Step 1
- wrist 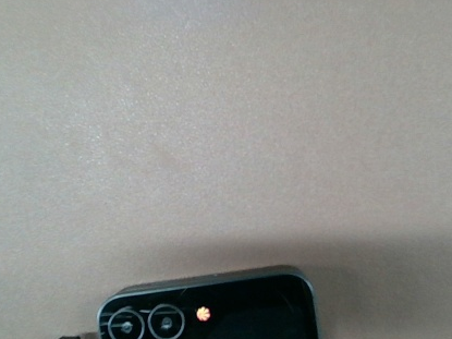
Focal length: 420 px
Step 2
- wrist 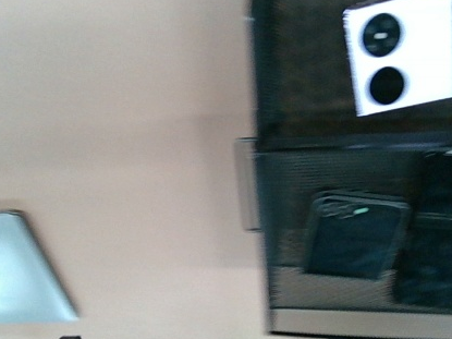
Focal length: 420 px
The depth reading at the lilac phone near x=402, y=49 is thirty-two centimetres.
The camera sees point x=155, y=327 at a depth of sixty-five centimetres.
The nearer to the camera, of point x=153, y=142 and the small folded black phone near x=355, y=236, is the small folded black phone near x=355, y=236.
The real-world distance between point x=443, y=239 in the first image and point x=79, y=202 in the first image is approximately thirteen centimetres.
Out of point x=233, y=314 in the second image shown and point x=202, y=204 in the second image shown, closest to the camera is point x=202, y=204 in the second image shown.
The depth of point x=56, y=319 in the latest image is sixty-seven centimetres.
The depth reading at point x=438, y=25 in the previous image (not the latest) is fifteen centimetres.
